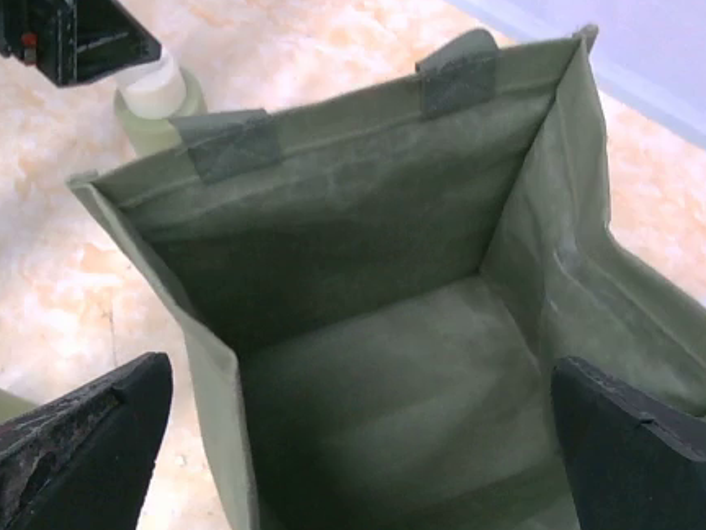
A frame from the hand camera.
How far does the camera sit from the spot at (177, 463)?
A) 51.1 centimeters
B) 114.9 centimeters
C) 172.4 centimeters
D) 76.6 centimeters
A)

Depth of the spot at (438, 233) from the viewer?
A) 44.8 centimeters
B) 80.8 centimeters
A)

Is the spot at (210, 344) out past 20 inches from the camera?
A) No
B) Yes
A)

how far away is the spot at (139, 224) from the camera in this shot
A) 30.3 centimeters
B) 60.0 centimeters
A)

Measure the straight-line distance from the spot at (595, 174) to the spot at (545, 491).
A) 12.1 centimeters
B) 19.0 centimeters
B)

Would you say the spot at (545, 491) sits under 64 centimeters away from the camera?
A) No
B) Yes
B)

